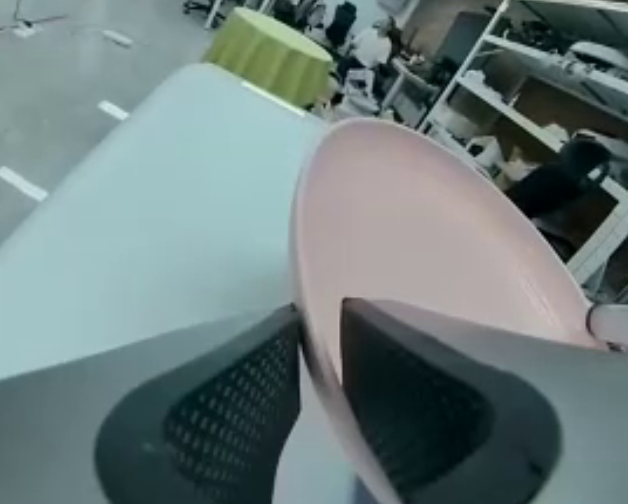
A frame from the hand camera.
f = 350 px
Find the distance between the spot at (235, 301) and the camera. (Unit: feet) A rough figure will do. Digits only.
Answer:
1
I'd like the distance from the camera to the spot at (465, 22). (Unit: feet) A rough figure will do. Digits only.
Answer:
10
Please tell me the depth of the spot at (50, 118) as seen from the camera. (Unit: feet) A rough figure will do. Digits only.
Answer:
4
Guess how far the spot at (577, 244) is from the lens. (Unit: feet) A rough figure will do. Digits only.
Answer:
6
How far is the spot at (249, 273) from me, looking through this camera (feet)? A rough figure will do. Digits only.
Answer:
1
